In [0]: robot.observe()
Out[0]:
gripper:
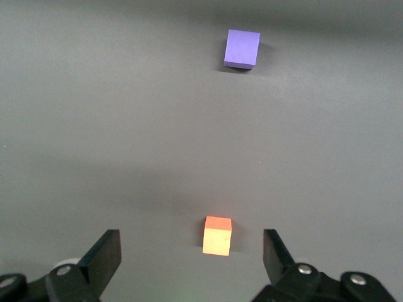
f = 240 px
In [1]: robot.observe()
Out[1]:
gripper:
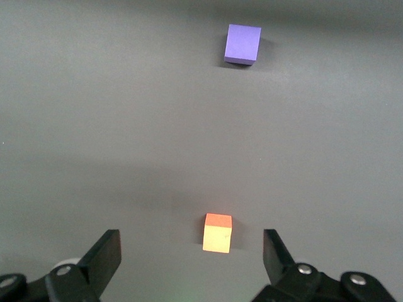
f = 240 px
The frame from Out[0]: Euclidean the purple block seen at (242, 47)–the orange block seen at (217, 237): 405 mm
